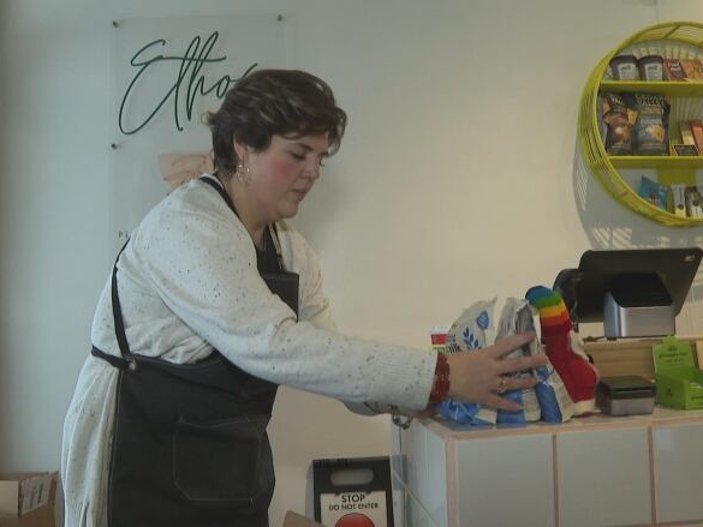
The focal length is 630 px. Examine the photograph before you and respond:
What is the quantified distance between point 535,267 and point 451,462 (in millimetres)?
1181

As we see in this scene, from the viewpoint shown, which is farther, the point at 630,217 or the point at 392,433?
the point at 630,217

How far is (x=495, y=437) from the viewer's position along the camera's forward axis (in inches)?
44.0

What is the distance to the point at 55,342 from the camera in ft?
6.42

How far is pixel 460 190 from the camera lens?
213cm

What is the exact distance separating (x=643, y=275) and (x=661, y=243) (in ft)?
2.45

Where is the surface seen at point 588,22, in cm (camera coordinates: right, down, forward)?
(81, -83, 222)

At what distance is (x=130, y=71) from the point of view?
203cm

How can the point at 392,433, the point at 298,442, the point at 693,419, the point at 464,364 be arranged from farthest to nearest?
the point at 298,442
the point at 392,433
the point at 693,419
the point at 464,364

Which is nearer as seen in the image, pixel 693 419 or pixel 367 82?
pixel 693 419

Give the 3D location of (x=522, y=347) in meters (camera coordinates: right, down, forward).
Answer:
(0.31, 0.16, 1.18)

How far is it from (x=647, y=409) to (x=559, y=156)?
3.73ft

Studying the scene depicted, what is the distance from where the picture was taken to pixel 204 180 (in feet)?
3.74

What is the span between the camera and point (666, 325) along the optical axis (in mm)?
1544

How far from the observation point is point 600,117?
2124 millimetres

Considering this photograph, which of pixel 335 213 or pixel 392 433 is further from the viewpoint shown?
pixel 335 213

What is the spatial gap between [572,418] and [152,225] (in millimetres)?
863

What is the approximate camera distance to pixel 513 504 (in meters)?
1.11

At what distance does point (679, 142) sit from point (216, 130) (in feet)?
5.54

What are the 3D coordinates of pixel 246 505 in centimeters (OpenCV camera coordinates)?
(-19, 44, 113)

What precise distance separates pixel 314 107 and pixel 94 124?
3.94 ft

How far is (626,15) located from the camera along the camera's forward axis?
2238mm

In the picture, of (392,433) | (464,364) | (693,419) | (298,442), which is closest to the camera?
(464,364)
